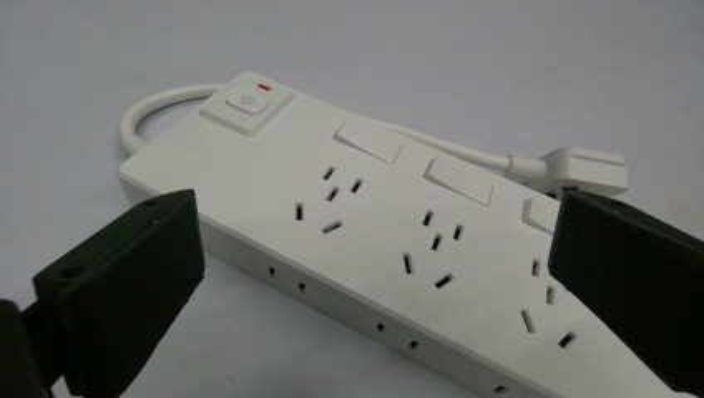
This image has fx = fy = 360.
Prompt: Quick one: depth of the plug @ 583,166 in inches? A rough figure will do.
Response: approx. 7 inches

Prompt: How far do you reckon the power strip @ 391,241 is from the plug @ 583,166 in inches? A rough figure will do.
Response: approx. 4 inches

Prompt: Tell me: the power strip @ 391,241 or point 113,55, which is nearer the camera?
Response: the power strip @ 391,241

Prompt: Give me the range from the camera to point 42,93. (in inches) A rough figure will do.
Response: approx. 7 inches

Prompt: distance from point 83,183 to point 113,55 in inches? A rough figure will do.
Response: approx. 4 inches

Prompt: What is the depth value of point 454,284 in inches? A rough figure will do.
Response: approx. 5 inches

